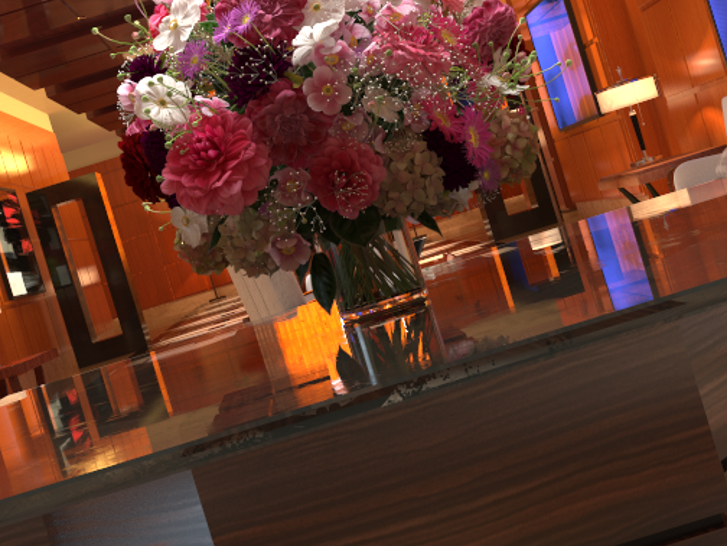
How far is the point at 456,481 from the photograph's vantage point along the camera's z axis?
51.7 inches

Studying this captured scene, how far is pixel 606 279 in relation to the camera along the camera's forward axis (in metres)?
1.46

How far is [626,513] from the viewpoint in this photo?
1323 mm

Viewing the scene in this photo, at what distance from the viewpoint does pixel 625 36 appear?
41.4 ft

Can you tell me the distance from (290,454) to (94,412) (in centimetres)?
51

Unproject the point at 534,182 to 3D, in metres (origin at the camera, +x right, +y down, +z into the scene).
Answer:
(2.32, -1.23, 17.49)

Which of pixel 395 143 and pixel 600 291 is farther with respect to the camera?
pixel 395 143

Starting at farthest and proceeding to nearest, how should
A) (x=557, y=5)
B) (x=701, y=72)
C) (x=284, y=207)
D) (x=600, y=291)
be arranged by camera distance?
(x=557, y=5) > (x=701, y=72) > (x=284, y=207) > (x=600, y=291)

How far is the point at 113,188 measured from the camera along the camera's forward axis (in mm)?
28664

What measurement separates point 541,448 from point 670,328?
7.0 inches

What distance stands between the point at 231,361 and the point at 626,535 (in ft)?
2.39

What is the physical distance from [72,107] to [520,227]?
618cm

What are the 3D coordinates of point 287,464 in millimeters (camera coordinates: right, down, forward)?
(-77, 194, 1303)

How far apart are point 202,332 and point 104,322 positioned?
5.00 meters

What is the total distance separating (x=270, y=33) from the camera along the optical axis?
1.71m

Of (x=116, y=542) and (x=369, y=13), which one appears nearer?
(x=116, y=542)

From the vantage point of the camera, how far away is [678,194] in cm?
265

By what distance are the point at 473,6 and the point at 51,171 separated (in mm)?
19416

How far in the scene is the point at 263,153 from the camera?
1701mm

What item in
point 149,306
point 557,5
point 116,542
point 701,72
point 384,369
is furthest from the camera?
point 149,306

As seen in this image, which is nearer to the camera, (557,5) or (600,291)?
(600,291)

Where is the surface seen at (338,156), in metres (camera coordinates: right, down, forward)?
(-0.03, -0.16, 1.73)

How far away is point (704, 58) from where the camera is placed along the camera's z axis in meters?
9.84
